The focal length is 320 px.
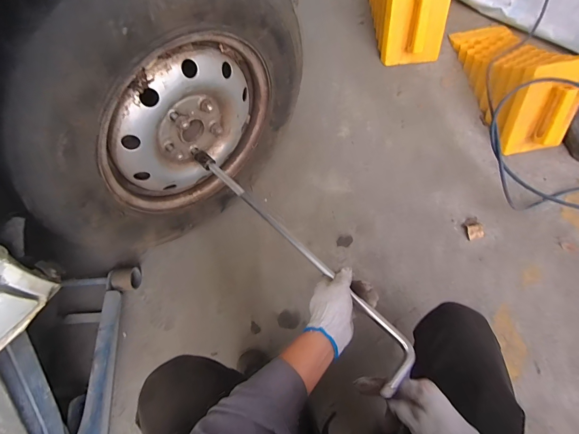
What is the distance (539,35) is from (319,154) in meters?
0.812

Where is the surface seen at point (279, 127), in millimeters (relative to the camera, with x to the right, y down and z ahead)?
(-24, -221, 783)

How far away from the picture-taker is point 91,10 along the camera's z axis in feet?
1.184

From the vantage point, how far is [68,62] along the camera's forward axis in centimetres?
37.0

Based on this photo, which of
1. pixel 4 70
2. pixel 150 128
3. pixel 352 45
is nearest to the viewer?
pixel 4 70

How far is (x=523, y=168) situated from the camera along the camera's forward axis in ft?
3.080

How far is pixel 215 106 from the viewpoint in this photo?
640 millimetres

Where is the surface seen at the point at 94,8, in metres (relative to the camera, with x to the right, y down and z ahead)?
(-0.223, -0.239, 0.362)

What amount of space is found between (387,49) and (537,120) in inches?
18.84

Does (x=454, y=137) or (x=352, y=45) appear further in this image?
(x=352, y=45)

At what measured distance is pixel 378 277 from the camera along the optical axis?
2.792 ft

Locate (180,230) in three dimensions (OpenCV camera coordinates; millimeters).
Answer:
(-258, 31, 745)

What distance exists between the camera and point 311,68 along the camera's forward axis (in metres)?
1.055

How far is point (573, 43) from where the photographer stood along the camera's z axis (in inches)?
39.51

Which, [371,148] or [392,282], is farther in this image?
[371,148]

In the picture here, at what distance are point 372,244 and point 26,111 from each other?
75.9 cm

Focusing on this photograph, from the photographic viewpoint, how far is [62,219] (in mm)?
498

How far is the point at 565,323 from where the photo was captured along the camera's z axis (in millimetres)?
804

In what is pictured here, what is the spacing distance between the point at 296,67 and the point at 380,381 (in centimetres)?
62.3

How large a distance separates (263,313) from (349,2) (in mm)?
1103

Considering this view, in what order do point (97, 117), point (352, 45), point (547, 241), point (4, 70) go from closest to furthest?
point (4, 70) < point (97, 117) < point (547, 241) < point (352, 45)

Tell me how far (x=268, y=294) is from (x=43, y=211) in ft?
1.744

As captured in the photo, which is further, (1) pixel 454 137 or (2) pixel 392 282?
(1) pixel 454 137
